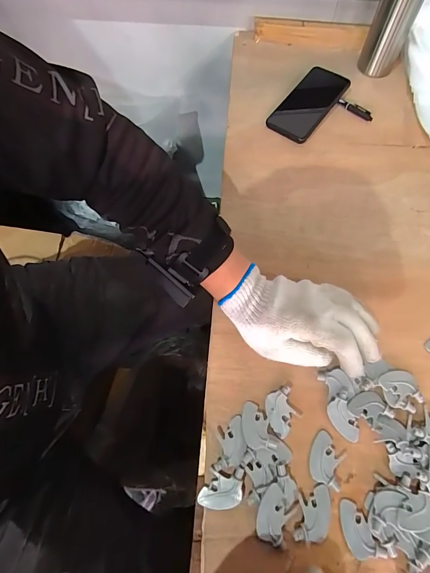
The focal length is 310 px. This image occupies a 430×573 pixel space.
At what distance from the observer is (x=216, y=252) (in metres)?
0.32

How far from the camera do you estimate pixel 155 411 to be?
0.96m

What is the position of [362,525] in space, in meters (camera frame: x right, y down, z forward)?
(0.142, 0.222, 0.310)

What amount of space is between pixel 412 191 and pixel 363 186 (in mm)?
74

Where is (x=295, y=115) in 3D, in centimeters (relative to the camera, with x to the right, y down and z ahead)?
(21.1, -44.6, 72.6)

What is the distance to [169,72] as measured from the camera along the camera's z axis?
0.67m

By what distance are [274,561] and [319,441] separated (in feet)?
0.35

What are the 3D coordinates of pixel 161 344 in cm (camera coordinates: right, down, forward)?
(-10.1, 10.9, 65.3)

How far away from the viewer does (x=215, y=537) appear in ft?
1.06

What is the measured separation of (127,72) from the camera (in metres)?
0.69

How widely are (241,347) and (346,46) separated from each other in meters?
0.61

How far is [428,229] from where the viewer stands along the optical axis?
403 millimetres

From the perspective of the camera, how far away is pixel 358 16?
1.710ft

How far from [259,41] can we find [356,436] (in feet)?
2.25

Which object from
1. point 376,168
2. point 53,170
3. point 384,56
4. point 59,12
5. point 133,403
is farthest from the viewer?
point 133,403

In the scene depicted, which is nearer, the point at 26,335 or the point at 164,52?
the point at 26,335

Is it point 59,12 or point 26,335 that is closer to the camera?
point 26,335

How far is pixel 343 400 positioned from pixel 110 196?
0.31 meters

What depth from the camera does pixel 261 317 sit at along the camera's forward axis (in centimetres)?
31.9

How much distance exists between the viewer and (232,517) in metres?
0.33

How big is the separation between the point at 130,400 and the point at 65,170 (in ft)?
2.79

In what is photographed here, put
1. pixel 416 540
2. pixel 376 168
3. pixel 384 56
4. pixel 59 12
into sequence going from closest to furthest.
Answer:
pixel 416 540 < pixel 376 168 < pixel 384 56 < pixel 59 12

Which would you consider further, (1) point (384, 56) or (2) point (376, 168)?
(1) point (384, 56)
